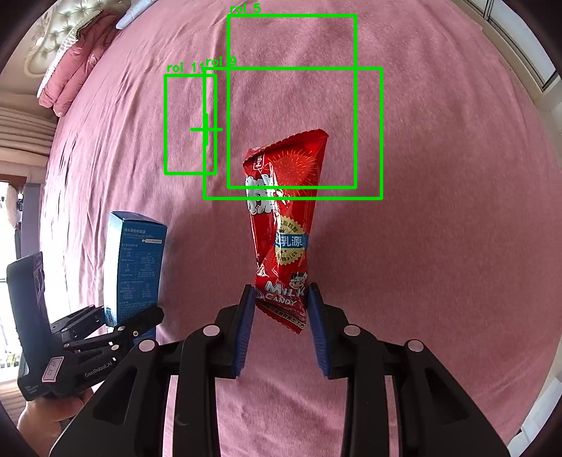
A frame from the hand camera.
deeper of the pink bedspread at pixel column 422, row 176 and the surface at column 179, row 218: surface at column 179, row 218
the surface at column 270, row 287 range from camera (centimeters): 11
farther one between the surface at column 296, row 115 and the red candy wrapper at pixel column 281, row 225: surface at column 296, row 115
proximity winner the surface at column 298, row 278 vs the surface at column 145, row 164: surface at column 298, row 278
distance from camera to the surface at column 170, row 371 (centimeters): 6
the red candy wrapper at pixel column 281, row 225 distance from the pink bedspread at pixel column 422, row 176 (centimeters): 10
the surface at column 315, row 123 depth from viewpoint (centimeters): 14
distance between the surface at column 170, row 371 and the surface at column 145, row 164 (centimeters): 23
